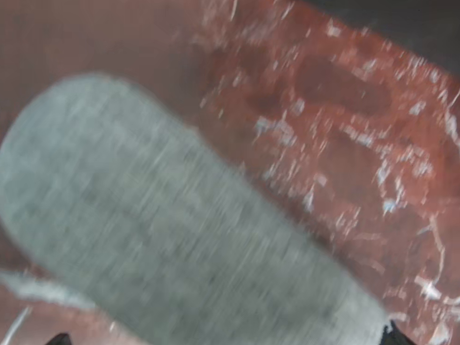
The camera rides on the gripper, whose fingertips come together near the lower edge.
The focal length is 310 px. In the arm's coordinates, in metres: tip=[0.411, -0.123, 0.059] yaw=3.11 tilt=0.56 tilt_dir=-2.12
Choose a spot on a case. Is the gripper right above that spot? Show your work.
Case: pixel (178, 247)
Where the gripper would land: (200, 295)
Offset right in the picture ≈ -0.009 m
Offset up in the picture ≈ 0.019 m
Picture right, in the arm's axes = (cos(yaw), sin(yaw)) = (cos(3.11), sin(3.11)) = (-1.000, 0.032)
Picture up, in the arm's axes = (-sin(yaw), cos(yaw)) = (-0.032, -1.000)
Move = offset right * picture right + offset up * picture up = -0.009 * (-1.000, 0.032) + 0.019 * (-0.032, -1.000) = (0.008, -0.019) m
Target = tip + move = (0.411, -0.123) + (0.008, -0.019) = (0.419, -0.142) m
Length of the move = sqrt(0.008^2 + (-0.019)^2) = 0.021 m
Lined up (within 0.02 m)? 0.021 >= 0.02, so no
